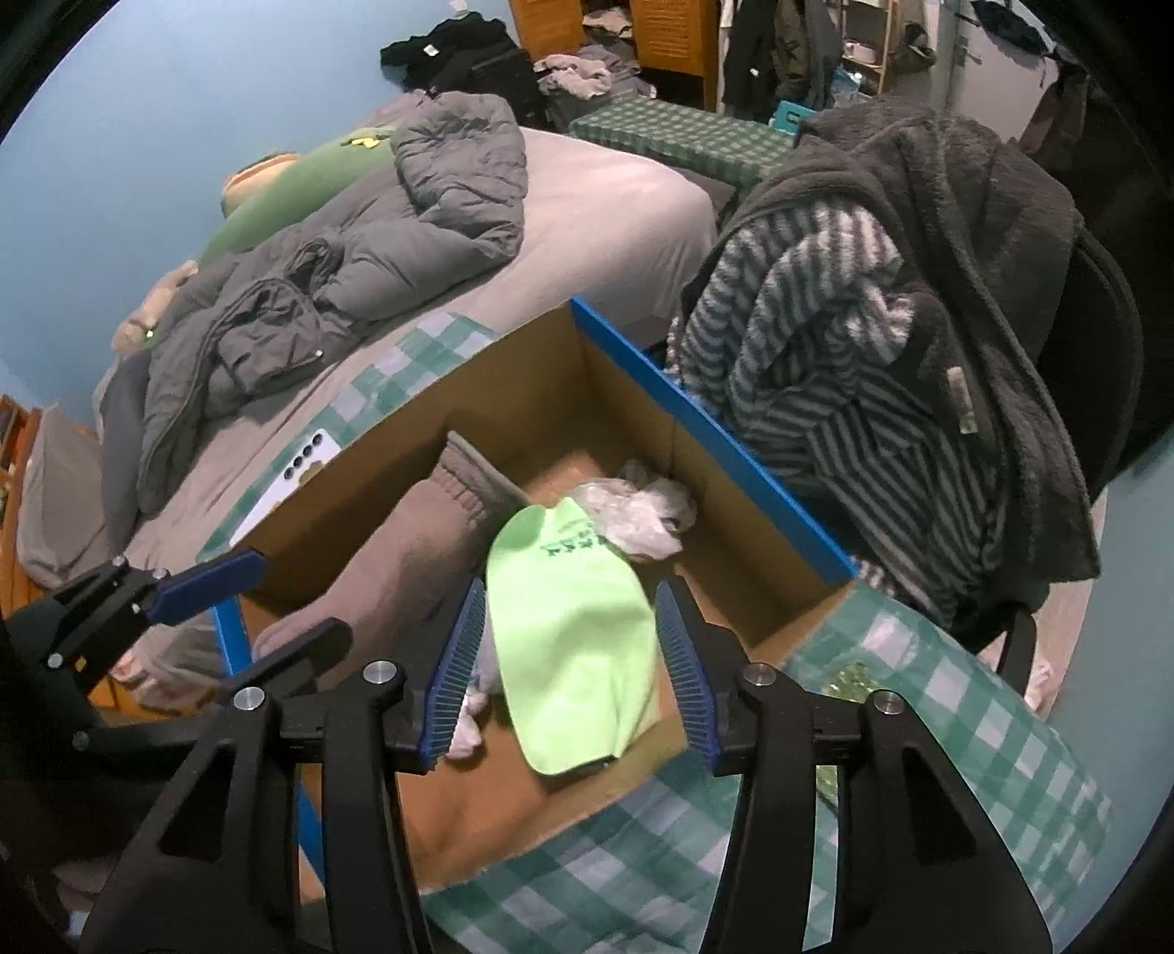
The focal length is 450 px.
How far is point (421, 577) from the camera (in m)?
0.238
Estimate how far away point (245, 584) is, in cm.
14.8
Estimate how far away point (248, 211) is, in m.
1.018
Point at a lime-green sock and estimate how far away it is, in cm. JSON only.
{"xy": [579, 646], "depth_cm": 23.9}
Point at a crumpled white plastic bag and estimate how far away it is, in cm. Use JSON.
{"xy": [638, 514], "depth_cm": 26.4}
